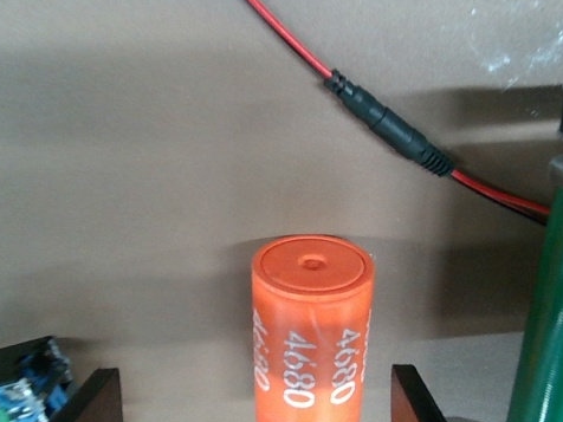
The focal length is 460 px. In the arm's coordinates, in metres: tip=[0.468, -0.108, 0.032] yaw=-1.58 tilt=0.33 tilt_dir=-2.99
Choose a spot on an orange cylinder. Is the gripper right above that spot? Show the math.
Orange cylinder: pixel (311, 280)
Spot straight below the gripper: (258, 359)
Offset right in the picture ≈ 0.020 m
Offset up in the picture ≈ 0.032 m
Picture right, in the arm's axes = (cos(yaw), sin(yaw)) = (cos(-1.58), sin(-1.58)) = (-0.009, -1.000)
Picture up, in the arm's axes = (-sin(yaw), cos(yaw)) = (1.000, -0.009)
Move = offset right × picture right + offset up × picture up = 0.020 × (-0.009, -1.000) + 0.032 × (1.000, -0.009) = (0.032, -0.020) m
Goal = tip + move = (0.468, -0.108) + (0.032, -0.020) = (0.500, -0.128) m
Distance to move = √(0.032² + (-0.020)²) = 0.038 m
Lined up (within 0.02 m)? 0.038 ≥ 0.02, so no
